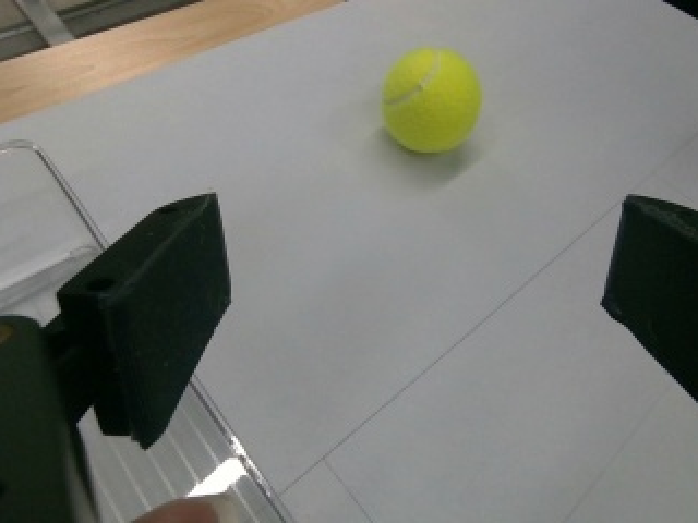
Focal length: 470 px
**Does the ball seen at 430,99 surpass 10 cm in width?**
No

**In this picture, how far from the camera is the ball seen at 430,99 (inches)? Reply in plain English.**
The camera sees the ball seen at 430,99 at a depth of 11.2 in.

